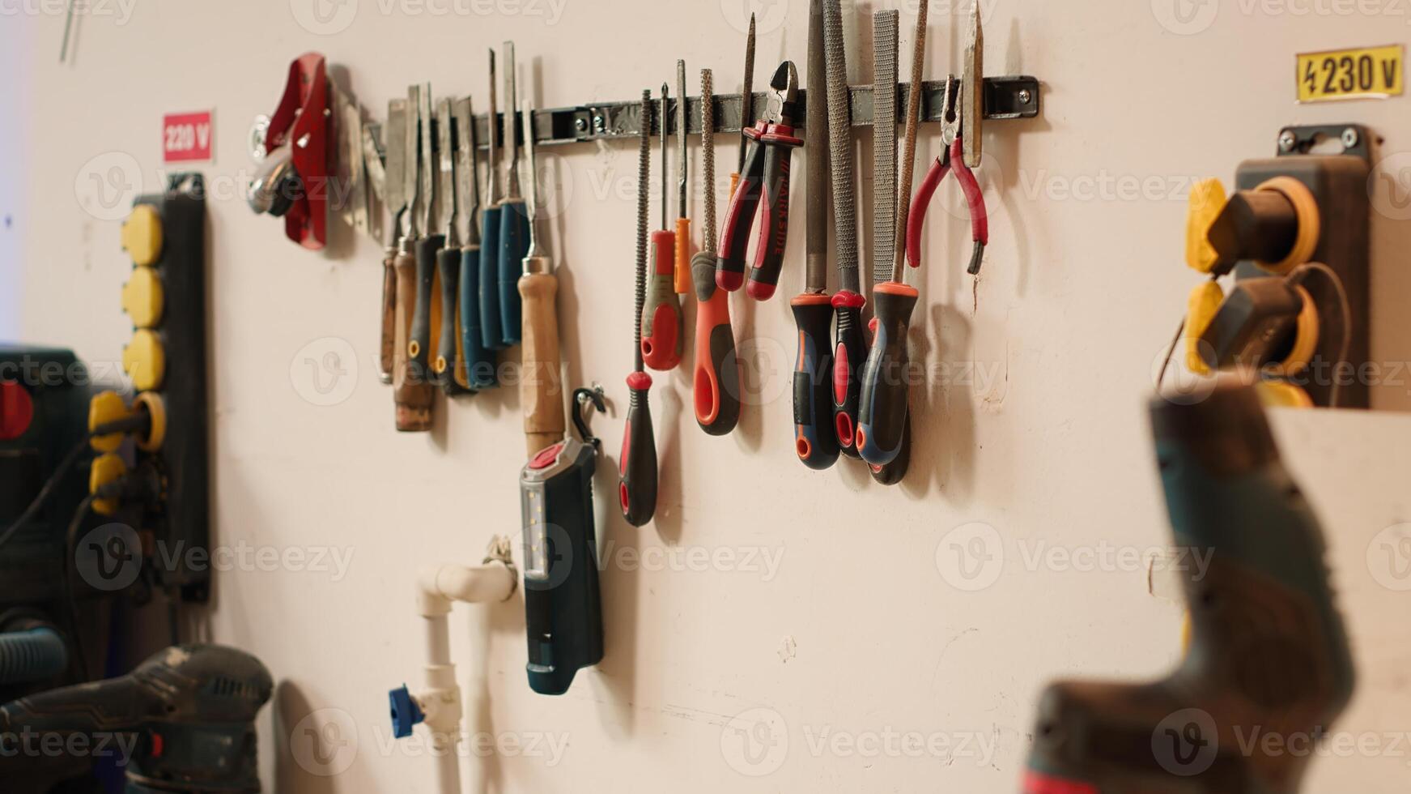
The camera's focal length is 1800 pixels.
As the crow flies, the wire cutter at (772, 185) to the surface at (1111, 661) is 1.3 feet.
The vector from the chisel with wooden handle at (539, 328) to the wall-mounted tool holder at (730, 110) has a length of 0.7 feet.
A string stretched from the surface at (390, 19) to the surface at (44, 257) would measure 1.9 feet.
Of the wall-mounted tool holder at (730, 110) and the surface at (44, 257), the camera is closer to the wall-mounted tool holder at (730, 110).
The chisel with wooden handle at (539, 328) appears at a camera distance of 4.5 feet.
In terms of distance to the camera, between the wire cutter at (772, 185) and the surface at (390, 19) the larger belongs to the surface at (390, 19).
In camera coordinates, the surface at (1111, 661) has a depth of 3.8 feet.
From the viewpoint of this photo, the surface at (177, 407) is 5.5 feet away.
